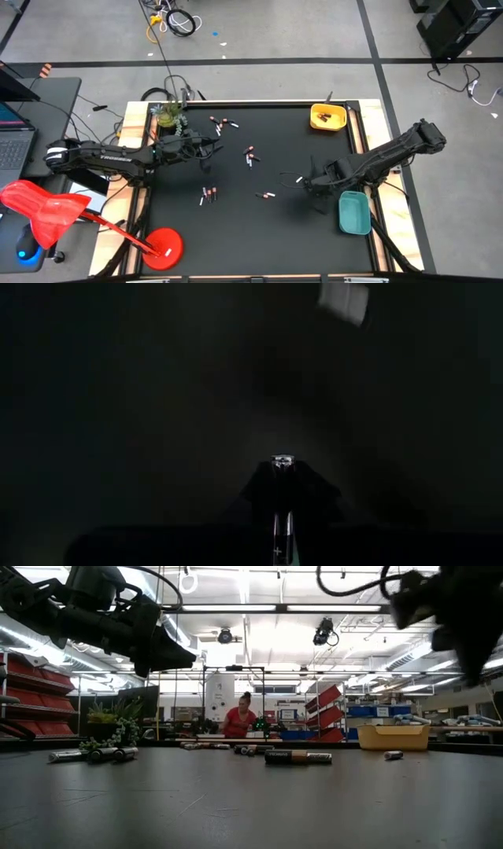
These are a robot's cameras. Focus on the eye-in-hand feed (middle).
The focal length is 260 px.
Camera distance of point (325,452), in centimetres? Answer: 19.5cm
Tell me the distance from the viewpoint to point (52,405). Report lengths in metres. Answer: 0.199m
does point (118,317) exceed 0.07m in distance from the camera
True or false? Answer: true
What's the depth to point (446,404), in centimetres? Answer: 17.9cm
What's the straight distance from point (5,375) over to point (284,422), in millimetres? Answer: 217mm
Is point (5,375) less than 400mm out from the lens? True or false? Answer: true
